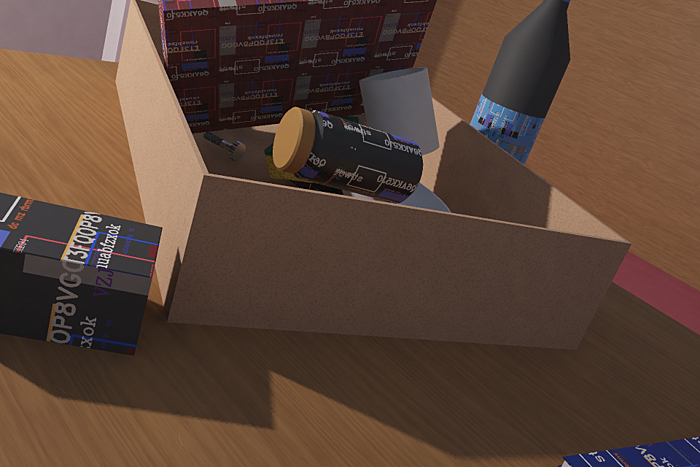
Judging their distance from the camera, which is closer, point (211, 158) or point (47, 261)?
point (47, 261)

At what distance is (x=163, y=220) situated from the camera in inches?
22.89

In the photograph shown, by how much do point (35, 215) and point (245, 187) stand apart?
0.14 m

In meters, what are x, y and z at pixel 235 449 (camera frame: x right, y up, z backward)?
(-0.069, -0.130, -0.428)

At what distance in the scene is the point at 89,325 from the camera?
462mm

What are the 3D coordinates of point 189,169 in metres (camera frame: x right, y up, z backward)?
(-0.118, 0.047, -0.520)

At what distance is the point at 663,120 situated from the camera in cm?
318.0

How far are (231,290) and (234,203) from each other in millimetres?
73

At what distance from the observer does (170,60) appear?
0.70 m

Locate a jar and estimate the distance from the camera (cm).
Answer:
(347,155), 60.3 cm

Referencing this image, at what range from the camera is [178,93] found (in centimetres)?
74.9

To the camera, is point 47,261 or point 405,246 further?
point 405,246

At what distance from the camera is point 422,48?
4075mm

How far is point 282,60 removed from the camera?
2.447ft

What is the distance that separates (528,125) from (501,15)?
3031 mm

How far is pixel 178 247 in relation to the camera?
0.52 m

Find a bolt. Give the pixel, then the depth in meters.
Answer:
(232, 149), 0.852 meters

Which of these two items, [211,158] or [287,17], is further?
[211,158]

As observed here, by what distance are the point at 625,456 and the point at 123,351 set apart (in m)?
0.38
